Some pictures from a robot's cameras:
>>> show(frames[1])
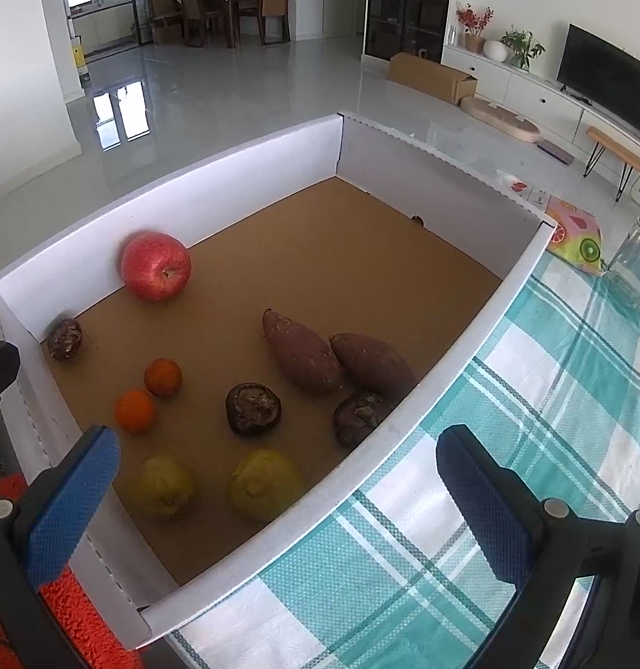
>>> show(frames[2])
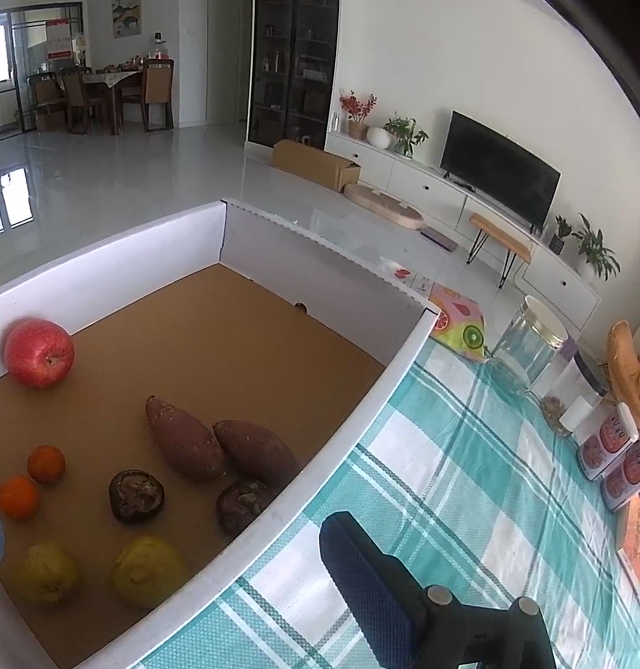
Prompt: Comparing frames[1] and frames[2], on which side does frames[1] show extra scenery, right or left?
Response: left

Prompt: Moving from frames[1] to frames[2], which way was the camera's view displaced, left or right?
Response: right

